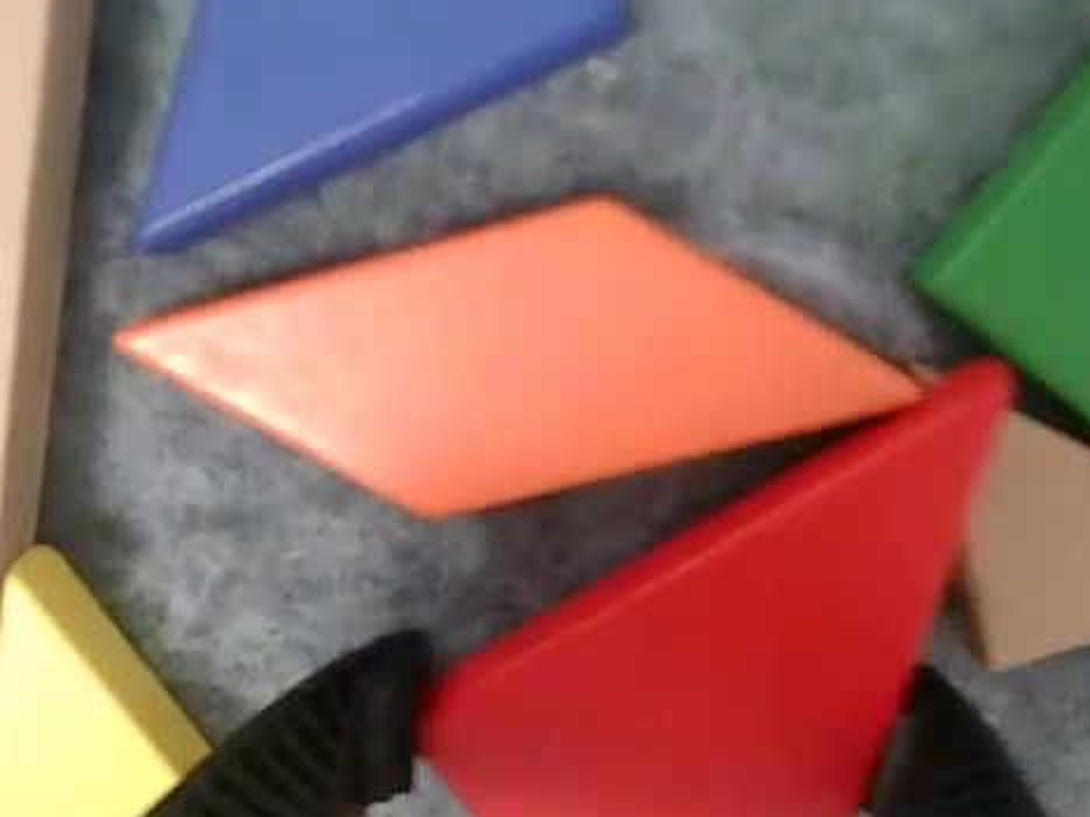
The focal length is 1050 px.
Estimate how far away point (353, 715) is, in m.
0.11
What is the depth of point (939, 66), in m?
0.10
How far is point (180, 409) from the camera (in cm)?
11.0
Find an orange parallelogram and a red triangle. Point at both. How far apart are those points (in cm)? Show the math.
Orange parallelogram: at (523, 355), depth ≈ 9.8 cm
Red triangle: at (710, 738), depth ≈ 11.0 cm
Gap across the image ≈ 4.3 cm
Depth gap = 11.0 - 9.8 = 1.2 cm
Distance = √(gap across the image² + depth gap²) = √(4.3² + 1.2²) = 4.5 cm
